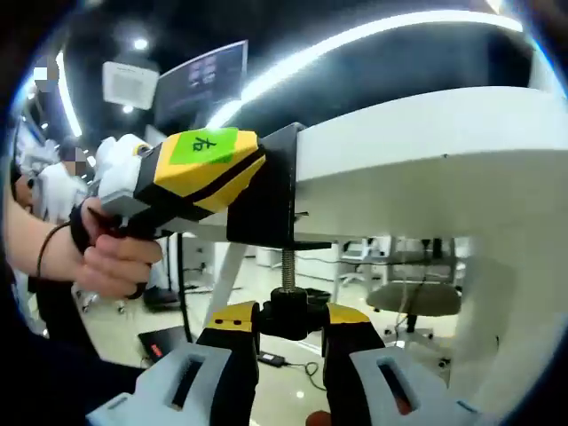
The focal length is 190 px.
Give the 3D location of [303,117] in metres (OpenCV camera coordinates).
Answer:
(0.202, -1.756, 3.131)

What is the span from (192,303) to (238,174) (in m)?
1.758

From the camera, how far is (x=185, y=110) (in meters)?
0.720

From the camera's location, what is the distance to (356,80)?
212.2 centimetres

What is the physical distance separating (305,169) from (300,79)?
2931mm

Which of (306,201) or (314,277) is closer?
(306,201)

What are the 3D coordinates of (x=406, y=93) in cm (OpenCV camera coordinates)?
(176.6, -186.9, 209.0)

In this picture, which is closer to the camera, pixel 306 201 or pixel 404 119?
pixel 404 119

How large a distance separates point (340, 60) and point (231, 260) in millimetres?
2651

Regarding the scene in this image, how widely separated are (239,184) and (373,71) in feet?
9.527

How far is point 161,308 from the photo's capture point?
1.069 metres

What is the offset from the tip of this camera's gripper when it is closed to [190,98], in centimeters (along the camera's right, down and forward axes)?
(-50.9, -61.0, 55.7)

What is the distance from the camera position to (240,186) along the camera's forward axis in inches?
3.57

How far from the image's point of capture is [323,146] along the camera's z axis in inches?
2.65

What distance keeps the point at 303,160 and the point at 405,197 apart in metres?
0.051

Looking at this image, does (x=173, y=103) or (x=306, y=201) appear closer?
(x=306, y=201)

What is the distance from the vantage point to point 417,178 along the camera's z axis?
56 mm

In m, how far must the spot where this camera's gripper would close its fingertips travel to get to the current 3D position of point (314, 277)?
2.964

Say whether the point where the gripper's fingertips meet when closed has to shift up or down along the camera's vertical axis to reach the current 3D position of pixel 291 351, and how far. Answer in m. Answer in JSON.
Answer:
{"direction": "down", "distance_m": 0.765}

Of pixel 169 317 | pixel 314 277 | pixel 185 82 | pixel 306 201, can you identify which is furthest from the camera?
pixel 314 277

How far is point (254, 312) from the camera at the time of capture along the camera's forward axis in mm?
91

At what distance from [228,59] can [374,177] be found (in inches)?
37.68

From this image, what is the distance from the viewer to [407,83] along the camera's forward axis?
1899 millimetres

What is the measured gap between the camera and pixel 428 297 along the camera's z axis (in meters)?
0.590

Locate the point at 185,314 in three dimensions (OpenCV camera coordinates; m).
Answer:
(-0.519, 0.489, 0.694)

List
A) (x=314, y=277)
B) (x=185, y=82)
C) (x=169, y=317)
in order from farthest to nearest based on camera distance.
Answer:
1. (x=314, y=277)
2. (x=169, y=317)
3. (x=185, y=82)

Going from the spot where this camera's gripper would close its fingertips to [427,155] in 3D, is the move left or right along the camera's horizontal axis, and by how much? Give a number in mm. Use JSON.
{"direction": "right", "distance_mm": 27}
